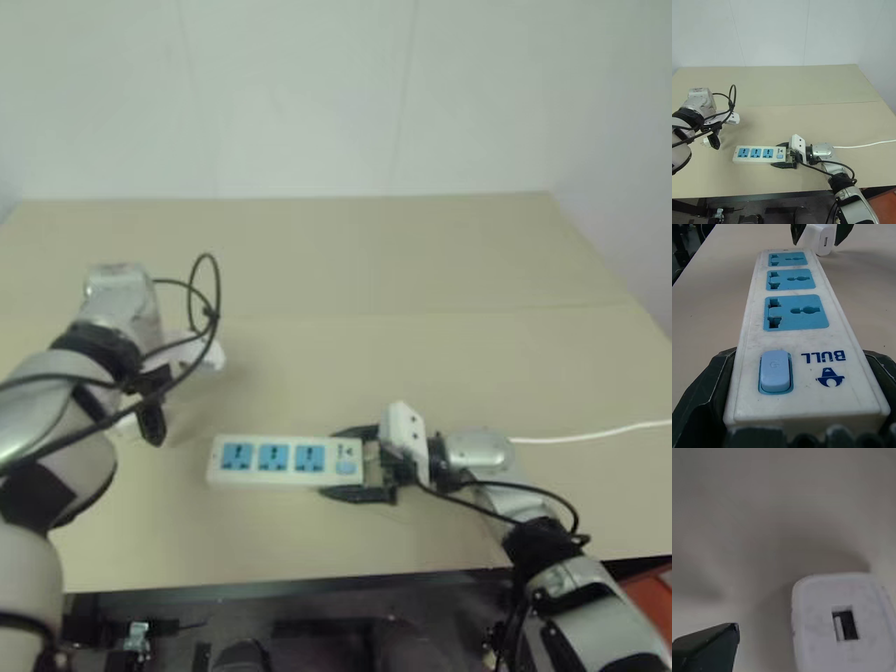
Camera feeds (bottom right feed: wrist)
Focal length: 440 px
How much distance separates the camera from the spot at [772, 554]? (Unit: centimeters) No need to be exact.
roughly 11 centimeters

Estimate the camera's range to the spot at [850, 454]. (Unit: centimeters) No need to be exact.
roughly 10 centimeters

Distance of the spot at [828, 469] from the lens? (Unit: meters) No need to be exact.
roughly 0.10 meters

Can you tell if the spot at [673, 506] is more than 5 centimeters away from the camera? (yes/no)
yes

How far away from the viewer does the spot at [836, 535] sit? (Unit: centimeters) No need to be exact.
roughly 11 centimeters

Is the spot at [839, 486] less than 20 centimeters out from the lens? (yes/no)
yes

